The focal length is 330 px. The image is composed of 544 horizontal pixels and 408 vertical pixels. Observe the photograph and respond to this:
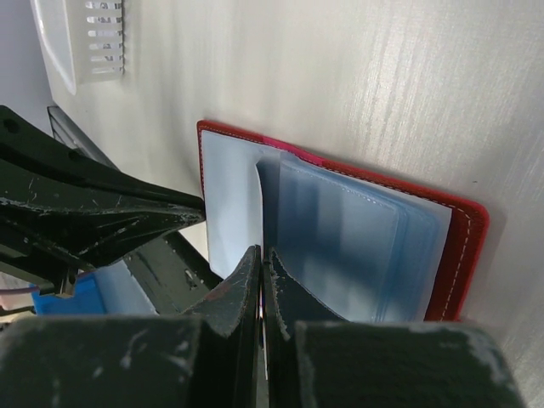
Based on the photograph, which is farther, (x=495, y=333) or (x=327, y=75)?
(x=327, y=75)

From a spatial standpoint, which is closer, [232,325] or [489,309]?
[232,325]

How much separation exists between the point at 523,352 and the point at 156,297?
338 mm

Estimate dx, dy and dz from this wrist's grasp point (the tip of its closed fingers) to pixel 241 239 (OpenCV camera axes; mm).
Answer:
(-13, -2, 36)

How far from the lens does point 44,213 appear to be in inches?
6.83

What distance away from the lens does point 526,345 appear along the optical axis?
0.092 metres

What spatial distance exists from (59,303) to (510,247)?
2.480 feet

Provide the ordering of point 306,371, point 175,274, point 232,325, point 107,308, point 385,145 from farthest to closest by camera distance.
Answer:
point 107,308
point 175,274
point 385,145
point 232,325
point 306,371

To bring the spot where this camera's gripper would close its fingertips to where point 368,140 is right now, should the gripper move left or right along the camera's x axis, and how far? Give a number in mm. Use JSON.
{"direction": "right", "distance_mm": 37}

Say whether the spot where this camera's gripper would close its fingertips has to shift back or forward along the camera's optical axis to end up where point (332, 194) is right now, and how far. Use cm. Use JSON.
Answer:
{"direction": "back", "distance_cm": 2.0}

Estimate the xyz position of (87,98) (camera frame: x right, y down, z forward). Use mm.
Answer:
(-223, -132, 399)

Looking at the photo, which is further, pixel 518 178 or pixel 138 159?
pixel 138 159

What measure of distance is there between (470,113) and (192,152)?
16.9 cm

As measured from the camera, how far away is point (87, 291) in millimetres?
681

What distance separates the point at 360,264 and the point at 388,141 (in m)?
0.047

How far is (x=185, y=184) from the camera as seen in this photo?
24.1cm

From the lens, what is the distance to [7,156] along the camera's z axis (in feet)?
0.522

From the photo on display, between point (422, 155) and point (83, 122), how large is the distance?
47.3 centimetres

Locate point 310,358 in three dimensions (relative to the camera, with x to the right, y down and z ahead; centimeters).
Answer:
(0.4, 1.4, 3.1)

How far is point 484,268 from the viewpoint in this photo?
95 millimetres

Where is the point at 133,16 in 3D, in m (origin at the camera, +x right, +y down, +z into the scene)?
(-0.099, -0.137, 0.237)

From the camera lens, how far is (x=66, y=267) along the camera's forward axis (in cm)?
20.5

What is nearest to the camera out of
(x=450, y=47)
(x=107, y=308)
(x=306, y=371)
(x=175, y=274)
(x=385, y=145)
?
(x=306, y=371)

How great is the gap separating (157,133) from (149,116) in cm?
1.7

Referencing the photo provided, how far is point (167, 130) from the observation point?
0.242 m

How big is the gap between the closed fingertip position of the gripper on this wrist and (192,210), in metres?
0.079

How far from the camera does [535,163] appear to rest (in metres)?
0.079
